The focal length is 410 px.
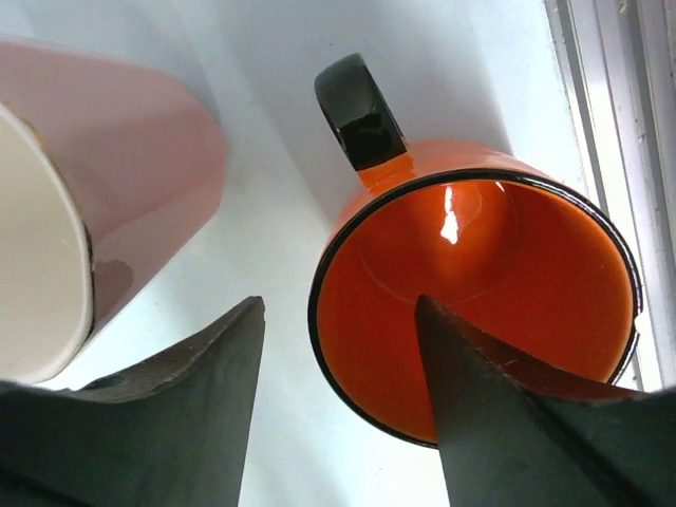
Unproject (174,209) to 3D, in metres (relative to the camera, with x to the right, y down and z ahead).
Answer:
(-0.050, -0.014, 0.123)

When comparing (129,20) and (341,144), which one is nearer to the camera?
(341,144)

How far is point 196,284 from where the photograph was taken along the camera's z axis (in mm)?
209

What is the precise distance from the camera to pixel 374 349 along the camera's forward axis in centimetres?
15.2

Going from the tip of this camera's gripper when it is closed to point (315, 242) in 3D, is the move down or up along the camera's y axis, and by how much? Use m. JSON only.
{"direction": "up", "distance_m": 0.023}

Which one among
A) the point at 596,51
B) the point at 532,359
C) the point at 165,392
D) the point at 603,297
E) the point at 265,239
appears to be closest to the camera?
the point at 165,392

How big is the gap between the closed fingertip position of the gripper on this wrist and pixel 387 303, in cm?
4.2

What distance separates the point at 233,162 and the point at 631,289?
0.153 m

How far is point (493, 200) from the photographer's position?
0.571 ft

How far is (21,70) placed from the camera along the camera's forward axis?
0.079m

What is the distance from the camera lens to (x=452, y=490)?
0.095 metres

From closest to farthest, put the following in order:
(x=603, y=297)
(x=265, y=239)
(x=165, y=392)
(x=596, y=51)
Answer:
(x=165, y=392), (x=603, y=297), (x=596, y=51), (x=265, y=239)

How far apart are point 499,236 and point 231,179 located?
12.1cm

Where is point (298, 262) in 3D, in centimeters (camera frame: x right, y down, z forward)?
(-2.1, 0.3, 19.8)

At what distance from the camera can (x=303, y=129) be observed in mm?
173

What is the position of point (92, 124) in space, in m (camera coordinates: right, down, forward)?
(-0.055, -0.029, 0.089)

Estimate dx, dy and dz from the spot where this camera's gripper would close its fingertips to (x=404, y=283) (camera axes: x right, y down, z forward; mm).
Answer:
(30, -4, 45)

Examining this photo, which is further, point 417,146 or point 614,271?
point 417,146

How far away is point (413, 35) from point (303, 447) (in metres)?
0.225

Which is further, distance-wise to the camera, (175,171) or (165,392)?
(175,171)

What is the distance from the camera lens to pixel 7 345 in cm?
10.2

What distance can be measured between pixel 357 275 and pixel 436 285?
0.130ft

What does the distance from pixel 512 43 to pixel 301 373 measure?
7.16 inches

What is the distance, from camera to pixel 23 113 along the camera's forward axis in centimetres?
7.3

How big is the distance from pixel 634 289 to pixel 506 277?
3.17 inches

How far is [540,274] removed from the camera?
15.7cm

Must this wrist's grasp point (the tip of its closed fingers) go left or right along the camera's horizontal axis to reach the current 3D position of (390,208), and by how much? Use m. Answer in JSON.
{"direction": "right", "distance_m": 0.022}
